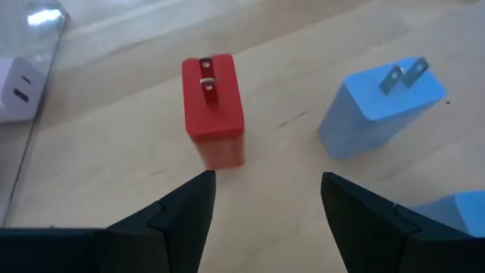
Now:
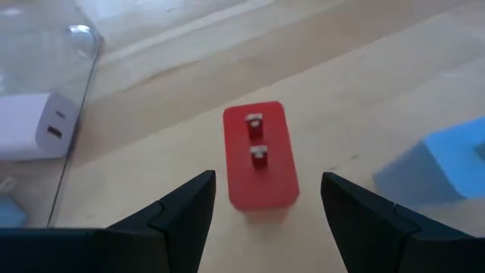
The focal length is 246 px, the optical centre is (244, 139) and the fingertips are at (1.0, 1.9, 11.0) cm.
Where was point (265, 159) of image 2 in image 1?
[215, 95]
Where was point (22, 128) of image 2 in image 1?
out of view
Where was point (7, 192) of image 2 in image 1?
out of view
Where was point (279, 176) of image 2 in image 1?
[228, 110]
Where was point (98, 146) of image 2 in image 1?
[67, 112]
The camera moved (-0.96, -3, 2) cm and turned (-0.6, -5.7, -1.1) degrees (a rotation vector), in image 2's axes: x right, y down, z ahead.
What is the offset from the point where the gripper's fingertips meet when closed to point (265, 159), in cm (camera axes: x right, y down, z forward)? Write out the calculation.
Match in image 1: (215, 95)
Lens distortion: small
Without the rotation = (215, 95) rotated by (0.6, 5.7, 1.1) degrees = (240, 92)
Disparity in y = 92 - 159 = -67 px
Pixels from centre = 92 - 139 = -47 px
Depth = (focal length · move down - pixels from centre · move ahead) / disparity = (246 · (-3) - (-47) · 2) / (-67) = (-738 - (-94)) / (-67) = -644 / (-67) = 9.6 cm
Right of the camera = (x - centre x) · depth / focal length = (265 - 244) · 9.6 / 246 = 0.8 cm
Down from the camera = (y - centre y) · depth / focal length = (159 - 139) · 9.6 / 246 = 0.8 cm
Offset = (right, down, depth) - fingertips = (0.8, 0.8, 9.6) - (1.0, 1.9, 11.0) = (-0.2, -1.1, -1.4) cm
Is that point where the fingertips would close? maybe
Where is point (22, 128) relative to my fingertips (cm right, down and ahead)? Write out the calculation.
Match in image 1: out of view, so can't triangulate
Depth ≈ 14.8 cm
Right of the camera ≈ -13.6 cm
Down from the camera ≈ -0.6 cm
Offset = (right, down, depth) - fingertips = (-13.6, -0.6, 14.8) - (1.0, 1.9, 11.0) = (-14.6, -2.5, 3.8) cm
Is that point where the fingertips would close? no
